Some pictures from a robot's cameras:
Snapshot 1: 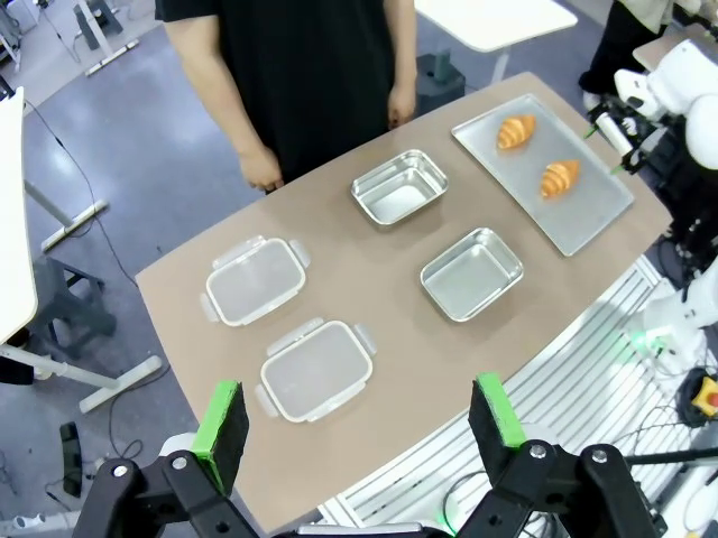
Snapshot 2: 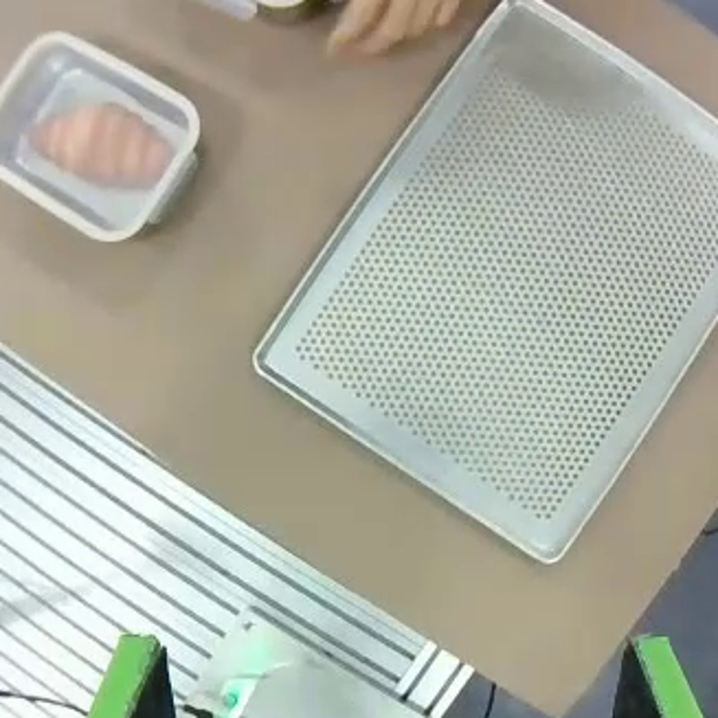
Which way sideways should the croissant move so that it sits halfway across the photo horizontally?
right
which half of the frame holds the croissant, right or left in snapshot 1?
right
